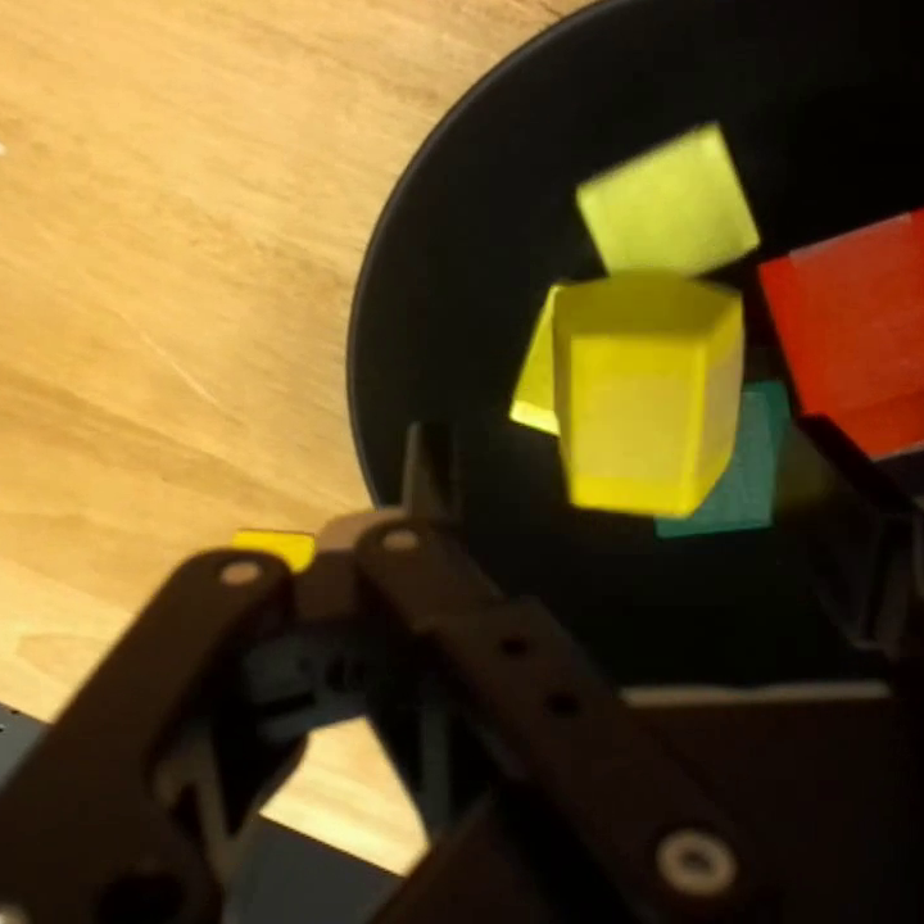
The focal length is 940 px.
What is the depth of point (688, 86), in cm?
21.7
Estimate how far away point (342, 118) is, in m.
0.260
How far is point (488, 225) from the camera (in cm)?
22.1
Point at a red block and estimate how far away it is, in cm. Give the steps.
Position in the image: (872, 316)
Edge pixels: (849, 234), (920, 447)
Apparent size = √((920 − 849)² + (447 − 234)²) = 225 px
True size ≈ 5.5 cm
Depth = focal length × true size ÷ apparent size = 940 × 5.5 ÷ 225 = 23.0 cm
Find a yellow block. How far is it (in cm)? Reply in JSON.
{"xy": [669, 204], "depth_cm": 22.0}
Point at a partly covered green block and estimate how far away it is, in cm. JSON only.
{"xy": [744, 483], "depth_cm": 24.5}
